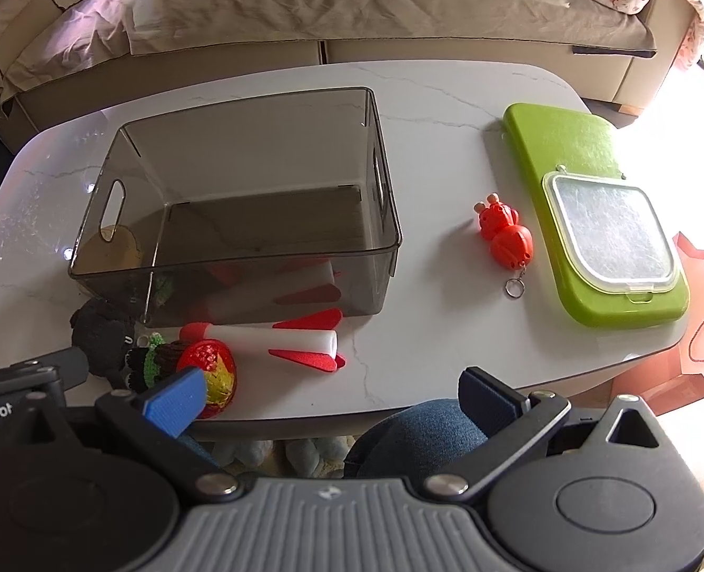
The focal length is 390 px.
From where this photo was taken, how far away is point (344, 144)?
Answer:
The depth is 43.6 cm.
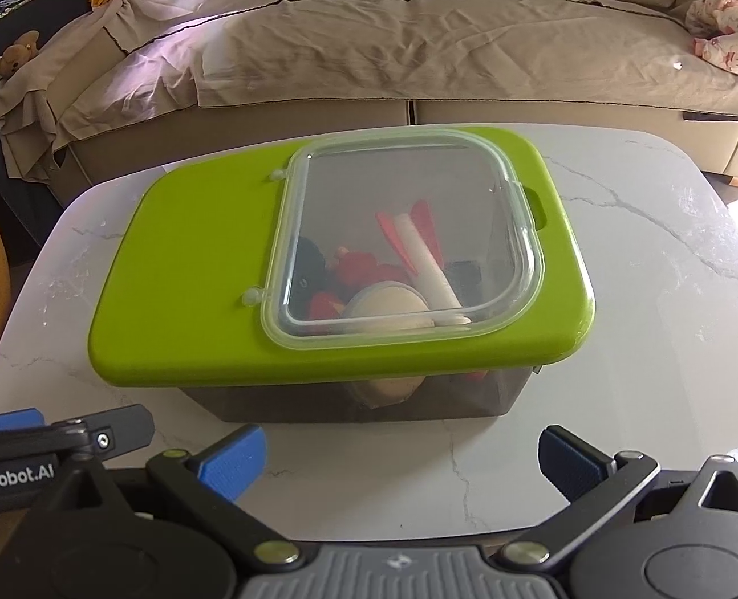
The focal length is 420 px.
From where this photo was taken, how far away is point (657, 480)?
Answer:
The depth is 7.1 cm.
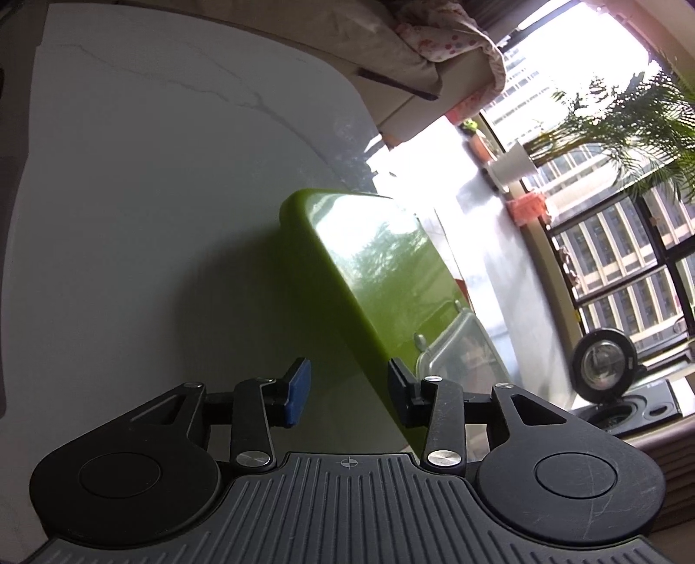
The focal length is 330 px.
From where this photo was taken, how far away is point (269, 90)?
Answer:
The depth is 33.4 cm.
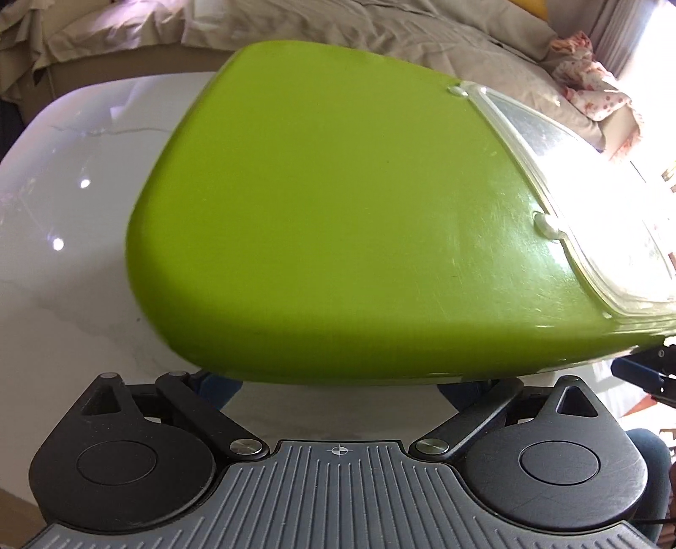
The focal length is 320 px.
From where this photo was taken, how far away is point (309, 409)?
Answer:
The depth is 20.1 cm.
